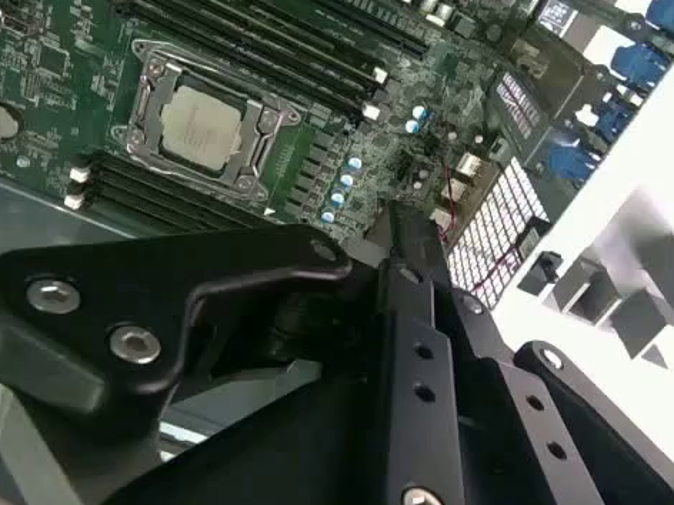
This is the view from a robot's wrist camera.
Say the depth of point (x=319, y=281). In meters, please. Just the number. 0.110
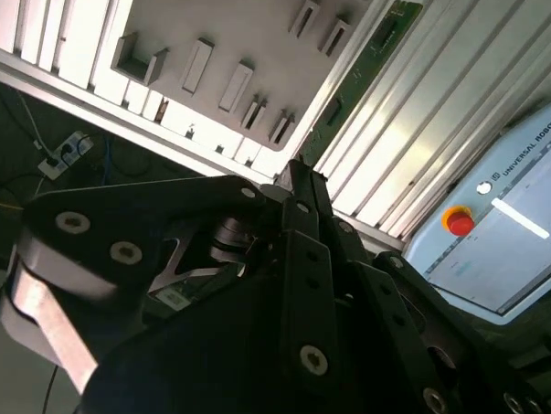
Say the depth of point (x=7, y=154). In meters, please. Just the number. 1.342
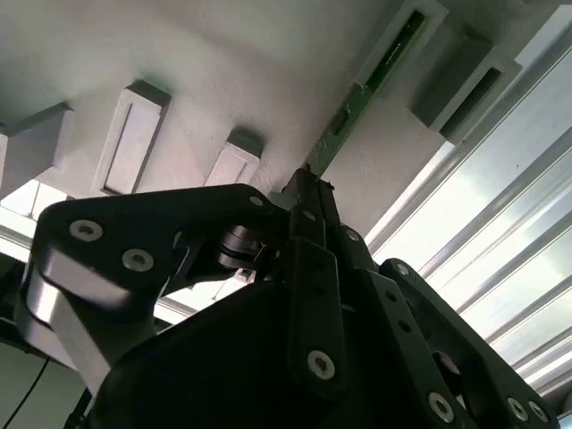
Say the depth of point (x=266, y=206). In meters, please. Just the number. 0.119
